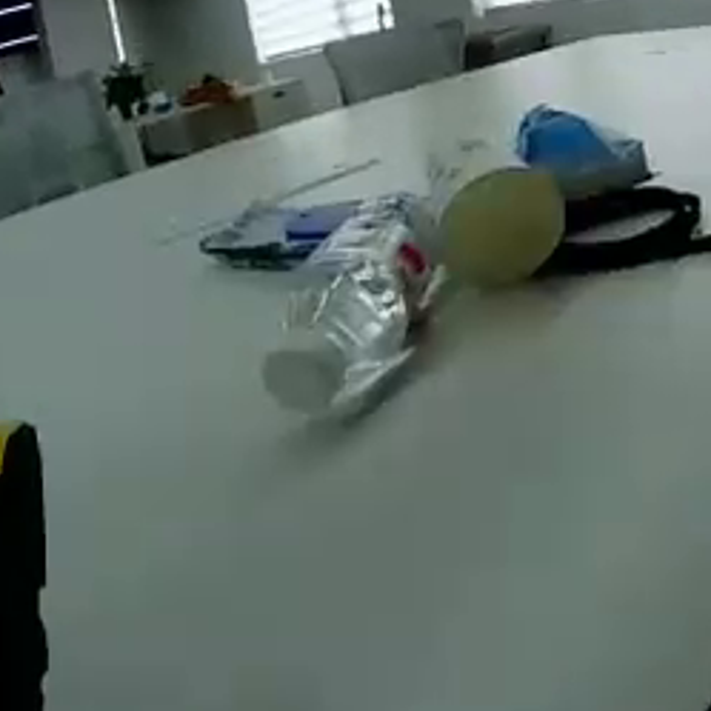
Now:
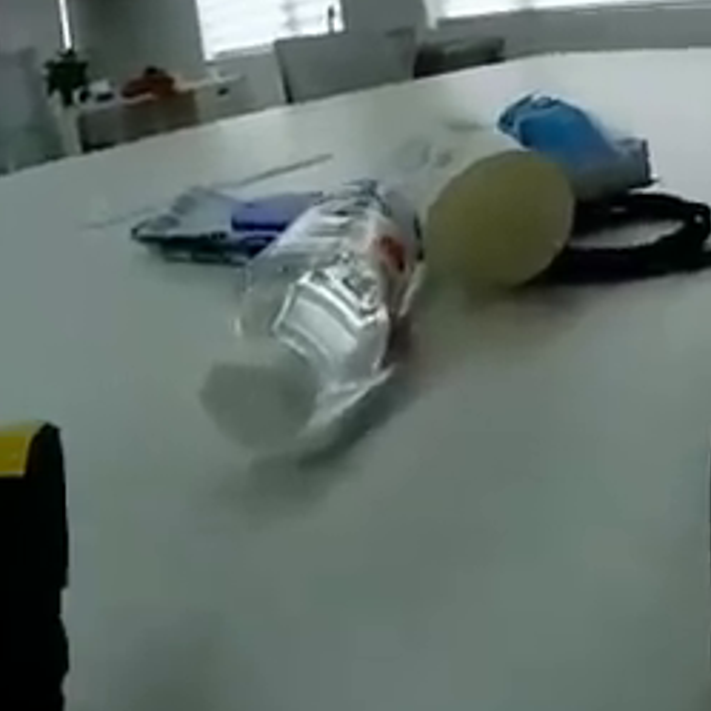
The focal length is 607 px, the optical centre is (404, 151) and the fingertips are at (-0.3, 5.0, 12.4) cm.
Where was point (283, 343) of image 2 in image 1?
[320, 333]
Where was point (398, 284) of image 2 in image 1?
[417, 282]
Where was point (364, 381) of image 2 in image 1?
[387, 360]
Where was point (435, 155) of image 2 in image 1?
[447, 170]
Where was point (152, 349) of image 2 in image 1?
[220, 345]
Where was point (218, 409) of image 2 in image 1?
[273, 387]
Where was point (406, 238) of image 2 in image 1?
[425, 244]
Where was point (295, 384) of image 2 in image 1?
[329, 364]
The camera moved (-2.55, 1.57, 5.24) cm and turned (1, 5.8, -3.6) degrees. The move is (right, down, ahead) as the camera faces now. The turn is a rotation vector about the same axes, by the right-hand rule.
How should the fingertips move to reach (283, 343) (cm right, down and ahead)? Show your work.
In image 1: (320, 333)
Lens distortion: small
Without the rotation = (320, 333) rotated by (-1, -5.8, 3.6) degrees = (244, 341)
Parallax in x = 244 - 283 = -39 px
Pixels from centre = 244 - 404 = -160 px
Depth = (focal length * move right - pixels from centre * move ahead) / parallax = (607 * (-2.55) - (-160) * 5.24) / (-39) = (-1547.85 - (-838.4)) / (-39) = -709.45 / (-39) = 18.2 cm
Right of the camera: about -3.8 cm
Down from the camera: about 6.1 cm
From the fingertips = (right, down, depth) - fingertips = (-3.8, 6.1, 18.2) - (-0.3, 5.0, 12.4) = (-3.5, 1.1, 5.8) cm
Is that point where the fingertips would close? no
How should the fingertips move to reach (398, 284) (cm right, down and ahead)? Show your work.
In image 1: (417, 282)
Lens distortion: small
Without the rotation = (417, 282) rotated by (-1, -5.8, 3.6) degrees = (347, 292)
Parallax in x = 347 - 398 = -51 px
Pixels from centre = 347 - 404 = -57 px
Depth = (focal length * move right - pixels from centre * move ahead) / parallax = (607 * (-2.55) - (-57) * 5.24) / (-51) = (-1547.85 - (-298.68)) / (-51) = -1249.17 / (-51) = 24.5 cm
Right of the camera = (x - centre x) * depth / focal length = (398 - 404) * 24.5 / 607 = -0.2 cm
Down from the camera = (y - centre y) * depth / focal length = (284 - 151) * 24.5 / 607 = 5.4 cm
From the fingertips = (right, down, depth) - fingertips = (-0.2, 5.4, 24.5) - (-0.3, 5.0, 12.4) = (0.1, 0.4, 12.1) cm
Is that point where the fingertips would close? no
